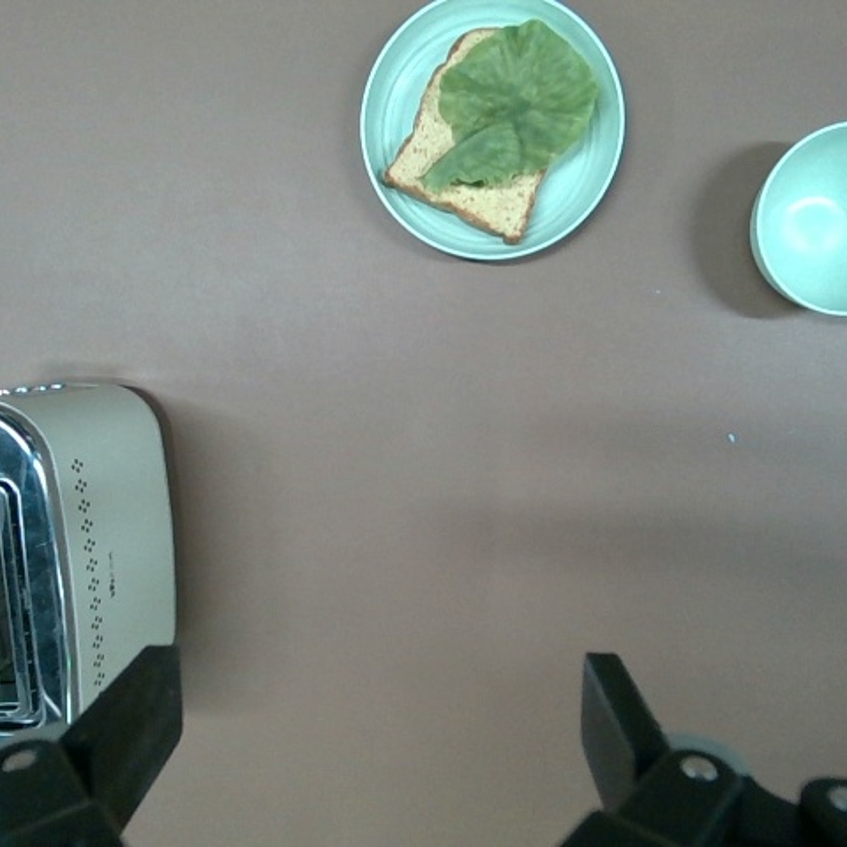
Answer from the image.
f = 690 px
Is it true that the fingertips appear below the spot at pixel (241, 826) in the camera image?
no
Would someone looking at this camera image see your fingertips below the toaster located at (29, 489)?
yes
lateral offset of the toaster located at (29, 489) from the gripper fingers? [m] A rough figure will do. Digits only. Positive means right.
-0.23
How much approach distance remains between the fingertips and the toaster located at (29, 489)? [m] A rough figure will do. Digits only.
0.24
